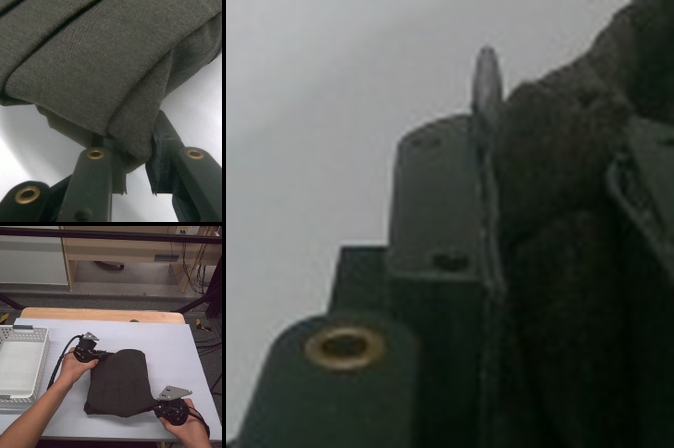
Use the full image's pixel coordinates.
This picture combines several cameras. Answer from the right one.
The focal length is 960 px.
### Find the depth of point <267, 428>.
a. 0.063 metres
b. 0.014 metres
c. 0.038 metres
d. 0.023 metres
a. 0.063 metres

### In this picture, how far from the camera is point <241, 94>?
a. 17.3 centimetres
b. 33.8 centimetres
a. 17.3 centimetres

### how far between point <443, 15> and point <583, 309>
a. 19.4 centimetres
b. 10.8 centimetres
b. 10.8 centimetres

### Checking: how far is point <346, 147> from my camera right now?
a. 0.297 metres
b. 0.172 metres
b. 0.172 metres

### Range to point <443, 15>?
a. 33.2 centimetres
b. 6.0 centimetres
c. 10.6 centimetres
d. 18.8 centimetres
d. 18.8 centimetres

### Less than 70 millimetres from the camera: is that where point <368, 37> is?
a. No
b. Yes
a. No

